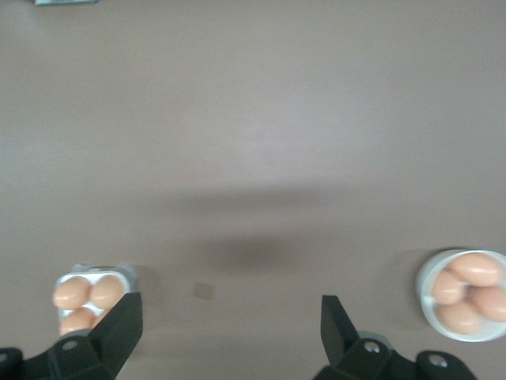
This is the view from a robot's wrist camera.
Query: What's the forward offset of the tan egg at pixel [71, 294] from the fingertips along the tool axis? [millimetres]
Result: 230 millimeters
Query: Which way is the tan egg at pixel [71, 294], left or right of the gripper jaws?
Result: left
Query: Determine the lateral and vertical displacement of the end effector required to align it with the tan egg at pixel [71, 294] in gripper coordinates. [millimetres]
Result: 231 millimeters to the left, 105 millimeters down
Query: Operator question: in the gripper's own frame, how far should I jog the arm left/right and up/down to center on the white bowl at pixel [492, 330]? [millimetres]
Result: 316 millimeters to the right, 143 millimeters down
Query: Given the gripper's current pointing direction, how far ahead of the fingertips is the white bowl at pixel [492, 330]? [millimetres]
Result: 205 millimeters
